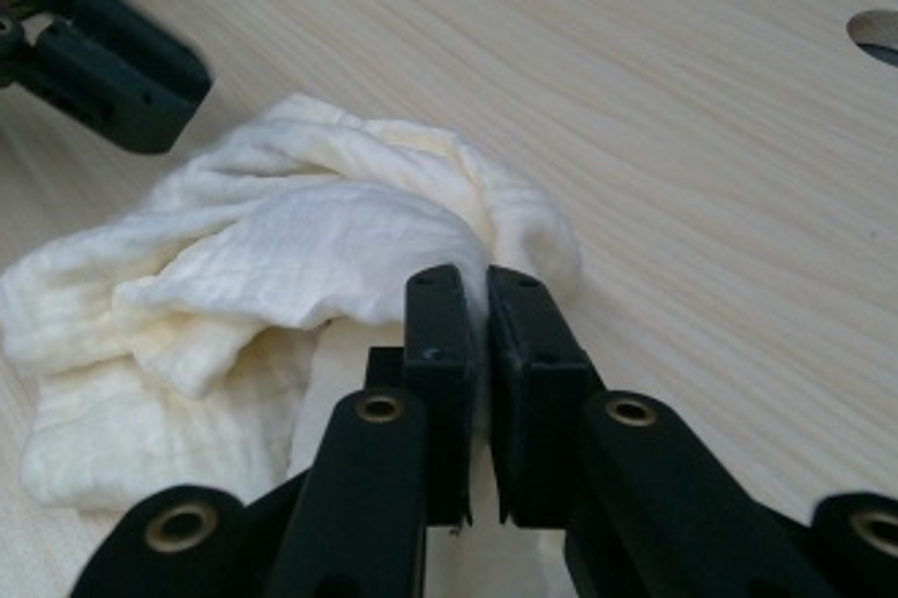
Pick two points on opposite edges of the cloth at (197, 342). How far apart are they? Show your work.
Real size ≈ 14.1 cm
Opposite edges: (29, 445), (496, 162)
Apparent size = √((496 - 29)² + (445 - 162)²) = 546 px
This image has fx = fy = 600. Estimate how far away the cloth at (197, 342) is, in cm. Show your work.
Depth = focal length · real size / apparent size = 600 · 14.1 / 546 = 15.5 cm
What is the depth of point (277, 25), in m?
0.278
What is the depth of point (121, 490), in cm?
13.4
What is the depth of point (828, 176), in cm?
22.3
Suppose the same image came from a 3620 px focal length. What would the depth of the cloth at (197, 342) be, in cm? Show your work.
Depth = focal length · real size / apparent size = 3620 · 14.1 / 546 = 93.5 cm
